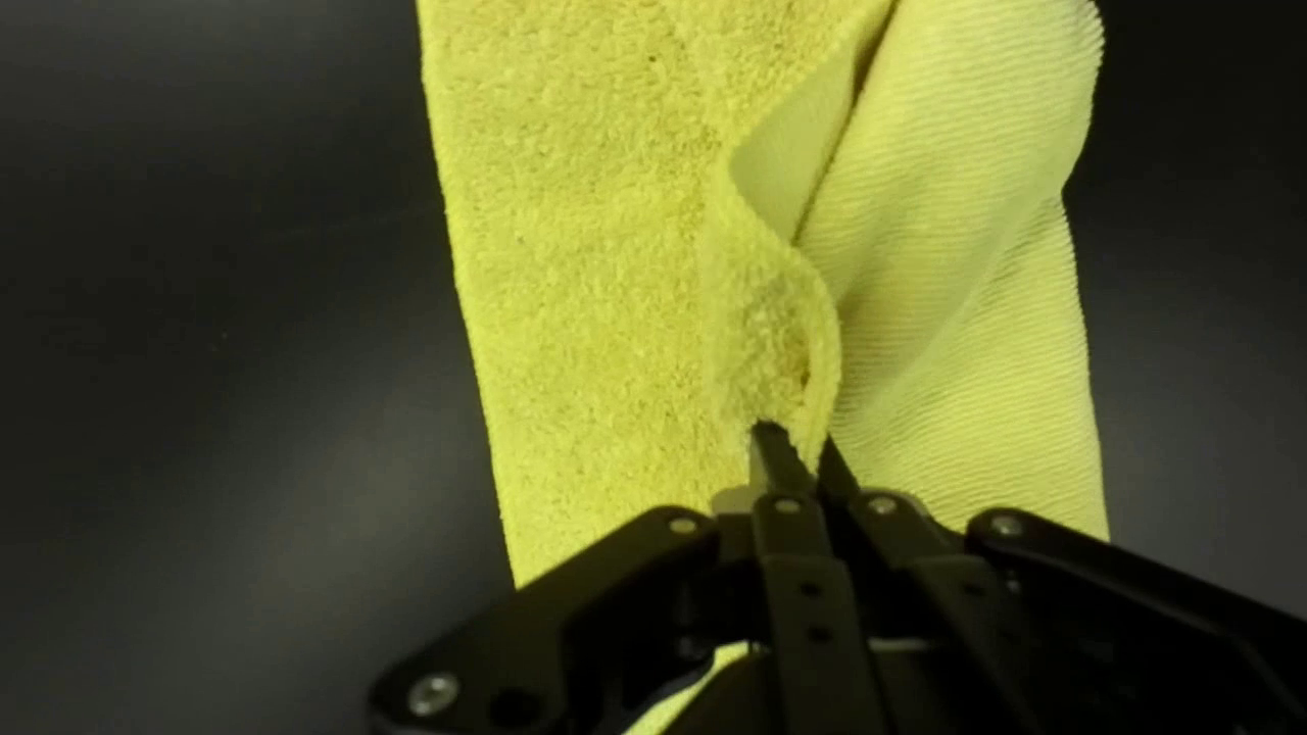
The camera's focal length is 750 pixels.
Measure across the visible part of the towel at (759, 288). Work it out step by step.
Physical size ~ 14.8 cm
Edge pixels: (458, 292), (1075, 285)
Apparent size = sqrt((1075 - 458)**2 + (292 - 285)**2) = 617 px
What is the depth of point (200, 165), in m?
0.213
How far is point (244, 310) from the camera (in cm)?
22.5
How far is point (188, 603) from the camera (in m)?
0.263
